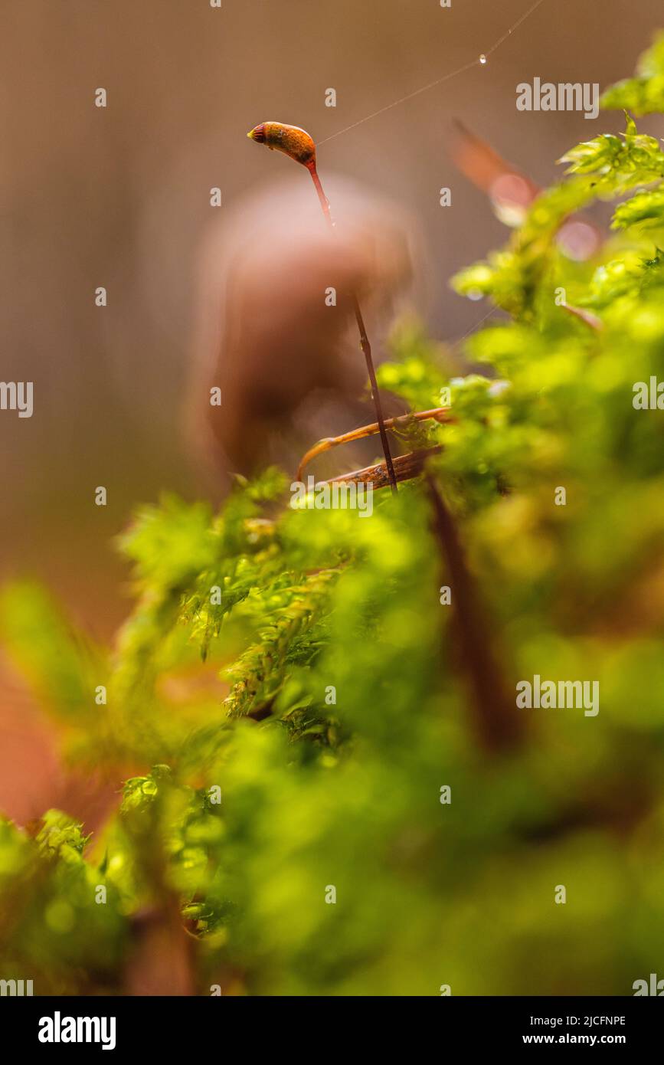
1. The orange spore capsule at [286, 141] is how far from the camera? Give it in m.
0.029 m
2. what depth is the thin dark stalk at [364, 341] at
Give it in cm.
2.9 cm
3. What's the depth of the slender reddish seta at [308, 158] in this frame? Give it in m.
0.029 m
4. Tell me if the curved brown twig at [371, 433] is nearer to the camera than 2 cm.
No
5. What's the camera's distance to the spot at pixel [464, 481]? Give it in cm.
2.9 cm
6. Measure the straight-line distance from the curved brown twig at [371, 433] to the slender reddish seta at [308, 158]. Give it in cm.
1.1 cm
